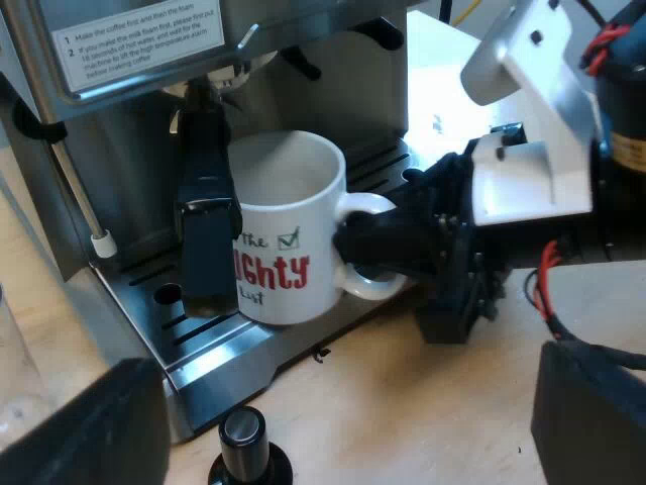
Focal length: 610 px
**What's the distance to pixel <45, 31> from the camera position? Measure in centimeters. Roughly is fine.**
around 22 cm

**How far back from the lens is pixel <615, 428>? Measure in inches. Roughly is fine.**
around 4 in

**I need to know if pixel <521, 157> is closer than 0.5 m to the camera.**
yep

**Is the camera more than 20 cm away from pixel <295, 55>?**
yep

